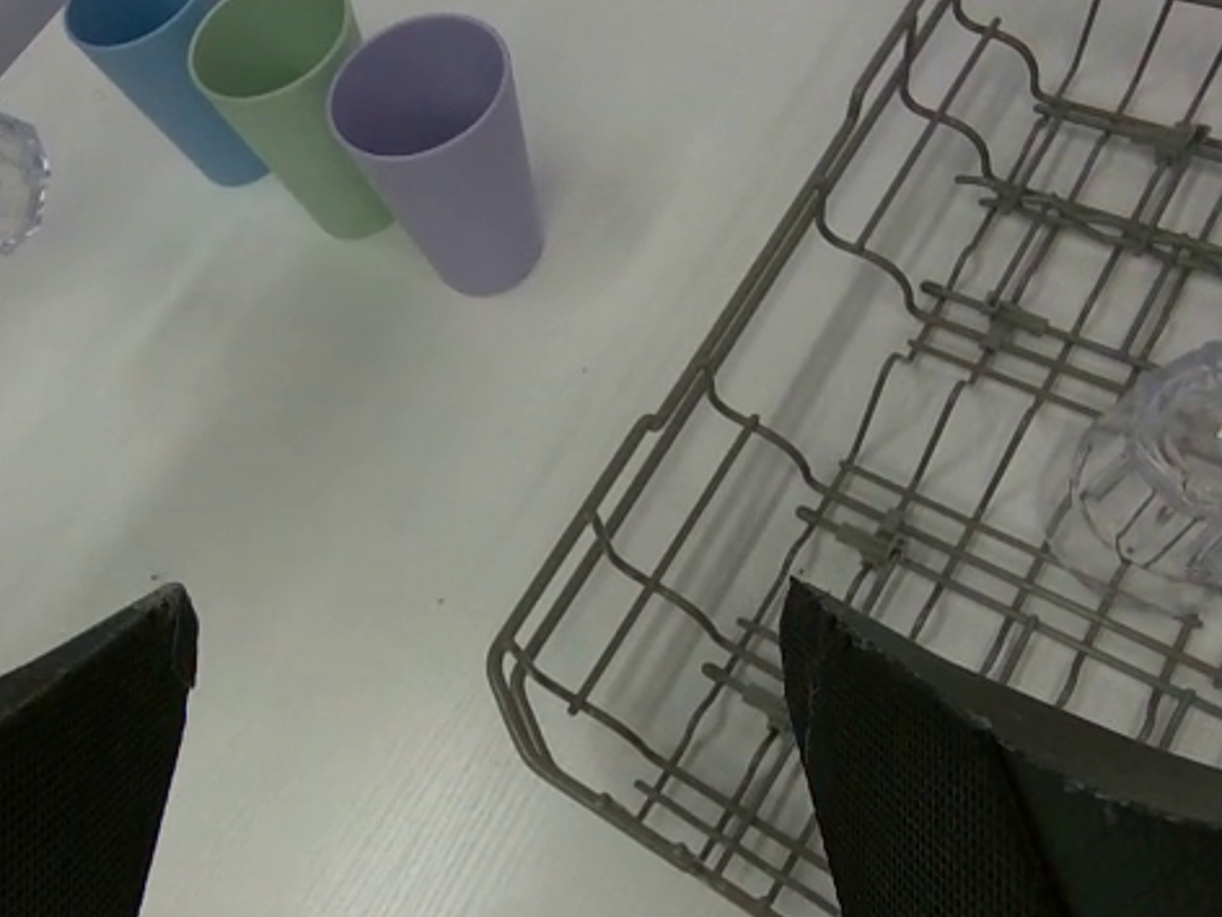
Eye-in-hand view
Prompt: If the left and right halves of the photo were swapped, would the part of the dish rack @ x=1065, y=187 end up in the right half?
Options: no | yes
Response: no

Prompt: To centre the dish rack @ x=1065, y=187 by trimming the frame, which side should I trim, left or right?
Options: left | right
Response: left

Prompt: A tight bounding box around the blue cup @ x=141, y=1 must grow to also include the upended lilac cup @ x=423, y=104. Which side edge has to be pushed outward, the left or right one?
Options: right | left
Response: right

